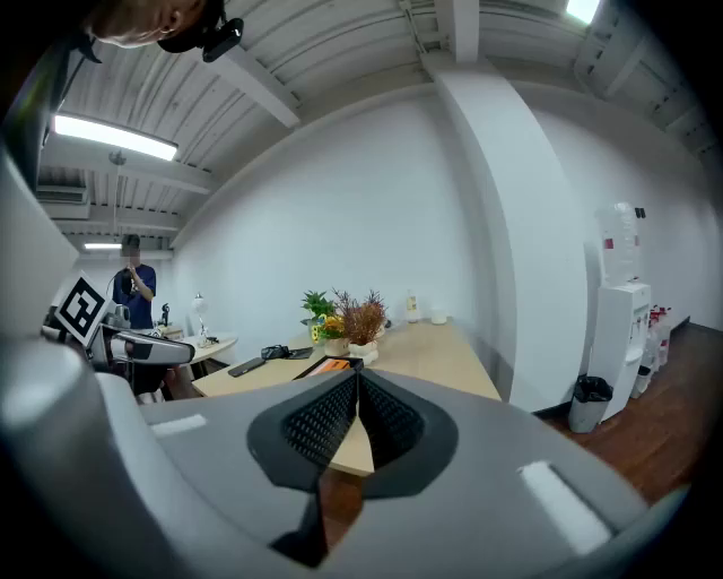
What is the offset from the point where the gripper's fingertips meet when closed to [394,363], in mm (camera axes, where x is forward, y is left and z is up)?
(434, -118, -207)

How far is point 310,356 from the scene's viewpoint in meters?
0.673

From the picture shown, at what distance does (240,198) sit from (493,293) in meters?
2.443

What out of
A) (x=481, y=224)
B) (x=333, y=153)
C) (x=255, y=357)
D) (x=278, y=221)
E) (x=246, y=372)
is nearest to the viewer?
(x=246, y=372)

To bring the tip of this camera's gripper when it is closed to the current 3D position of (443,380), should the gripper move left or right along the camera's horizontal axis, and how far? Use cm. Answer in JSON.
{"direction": "right", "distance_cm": 22.4}

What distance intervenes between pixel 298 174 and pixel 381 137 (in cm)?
76.0

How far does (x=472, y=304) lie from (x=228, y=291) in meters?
2.333

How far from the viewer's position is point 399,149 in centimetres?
108.1

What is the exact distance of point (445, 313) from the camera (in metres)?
1.115

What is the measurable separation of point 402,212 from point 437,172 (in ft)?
1.335

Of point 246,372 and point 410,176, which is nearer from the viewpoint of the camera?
point 246,372

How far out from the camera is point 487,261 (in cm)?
99.4

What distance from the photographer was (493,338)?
37.99 inches

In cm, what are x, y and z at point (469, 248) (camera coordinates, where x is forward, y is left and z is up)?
(104.0, -73.5, 26.2)

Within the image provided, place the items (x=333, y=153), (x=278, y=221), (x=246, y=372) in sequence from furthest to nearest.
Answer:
(x=278, y=221)
(x=333, y=153)
(x=246, y=372)

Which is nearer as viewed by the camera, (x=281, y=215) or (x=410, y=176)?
(x=410, y=176)

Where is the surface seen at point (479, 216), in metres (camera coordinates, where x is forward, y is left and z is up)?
(0.999, -0.817, 0.486)

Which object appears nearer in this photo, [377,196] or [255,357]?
[255,357]

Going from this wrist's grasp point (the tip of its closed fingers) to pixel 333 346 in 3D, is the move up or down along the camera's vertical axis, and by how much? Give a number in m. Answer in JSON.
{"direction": "down", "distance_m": 0.211}

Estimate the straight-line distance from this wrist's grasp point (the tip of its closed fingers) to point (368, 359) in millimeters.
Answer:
526

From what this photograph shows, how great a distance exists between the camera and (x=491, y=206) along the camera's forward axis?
82.7 centimetres

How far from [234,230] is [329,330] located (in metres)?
1.682

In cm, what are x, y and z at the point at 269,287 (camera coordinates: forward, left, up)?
(145.9, 85.5, -1.3)

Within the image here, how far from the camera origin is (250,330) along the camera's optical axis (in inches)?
61.85

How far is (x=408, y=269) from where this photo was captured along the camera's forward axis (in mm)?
1159

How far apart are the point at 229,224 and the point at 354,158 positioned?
4.885 ft

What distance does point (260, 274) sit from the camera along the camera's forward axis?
1.477m
